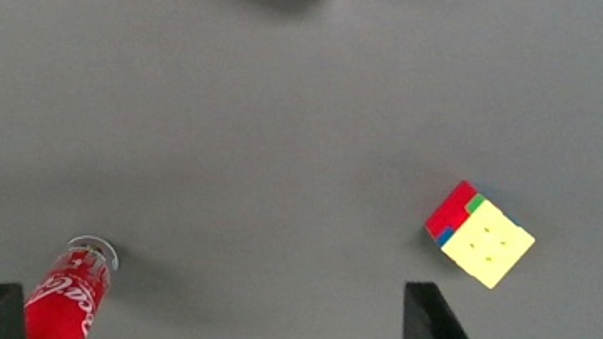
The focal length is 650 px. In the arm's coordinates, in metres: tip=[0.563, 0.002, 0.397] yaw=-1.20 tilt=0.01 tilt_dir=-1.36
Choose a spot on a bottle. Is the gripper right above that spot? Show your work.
Bottle: pixel (57, 331)
Going straight down, the gripper lands at: (234, 74)
Offset right in the picture ≈ -0.127 m
Offset up in the picture ≈ -0.165 m
Picture right, in the arm's axes = (cos(yaw), sin(yaw)) = (cos(-1.20), sin(-1.20)) = (0.362, -0.932)
Picture up, in the arm's axes = (-sin(yaw), cos(yaw)) = (0.932, 0.362)
Move = offset right × picture right + offset up × picture up = -0.127 × (0.362, -0.932) + (-0.165) × (0.932, 0.362) = (-0.200, 0.059) m
Goal = tip + move = (0.563, 0.002) + (-0.200, 0.059) = (0.363, 0.061) m
Length of the move = √((-0.200)² + 0.059²) = 0.209 m
Lined up (within 0.02 m)? 0.209 ≥ 0.02, so no
